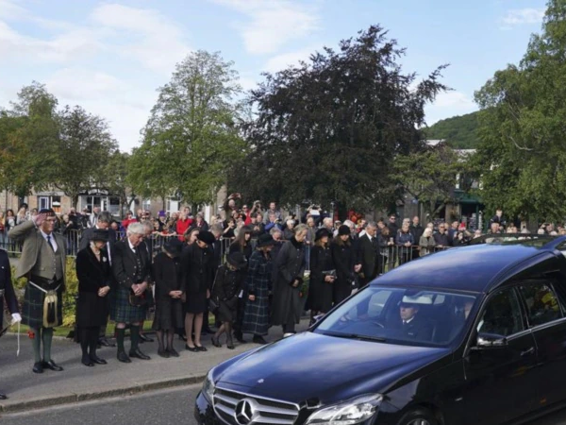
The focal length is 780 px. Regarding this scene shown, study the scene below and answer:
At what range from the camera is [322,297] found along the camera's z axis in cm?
1334

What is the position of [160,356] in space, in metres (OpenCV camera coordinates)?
(-1.70, 2.01, 10.95)

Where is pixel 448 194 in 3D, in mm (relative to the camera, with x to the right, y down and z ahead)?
(8585, -955, 40112)

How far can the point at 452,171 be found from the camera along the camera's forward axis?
127 ft

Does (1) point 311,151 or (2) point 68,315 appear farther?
(1) point 311,151

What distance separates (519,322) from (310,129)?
109 ft

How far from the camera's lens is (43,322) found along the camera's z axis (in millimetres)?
9656

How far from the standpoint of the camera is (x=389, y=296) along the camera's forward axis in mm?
6981

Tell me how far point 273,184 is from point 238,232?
2844cm

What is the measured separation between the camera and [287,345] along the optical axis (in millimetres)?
6593

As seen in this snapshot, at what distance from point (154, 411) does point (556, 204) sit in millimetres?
44053

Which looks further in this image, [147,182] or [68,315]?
[147,182]

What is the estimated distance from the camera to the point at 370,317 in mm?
6851

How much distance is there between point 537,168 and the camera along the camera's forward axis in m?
46.4

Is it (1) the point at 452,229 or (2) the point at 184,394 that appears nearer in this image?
(2) the point at 184,394

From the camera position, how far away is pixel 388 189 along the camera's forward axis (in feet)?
127

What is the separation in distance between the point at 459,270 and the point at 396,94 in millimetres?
33637

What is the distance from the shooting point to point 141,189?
55132 millimetres

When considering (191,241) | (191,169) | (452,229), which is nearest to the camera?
(191,241)

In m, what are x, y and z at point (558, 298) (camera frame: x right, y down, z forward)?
(2.64, 0.83, 7.36)

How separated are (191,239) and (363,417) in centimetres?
660

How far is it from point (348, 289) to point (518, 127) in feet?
125

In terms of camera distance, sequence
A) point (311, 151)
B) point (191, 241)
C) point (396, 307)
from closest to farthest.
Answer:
point (396, 307) → point (191, 241) → point (311, 151)
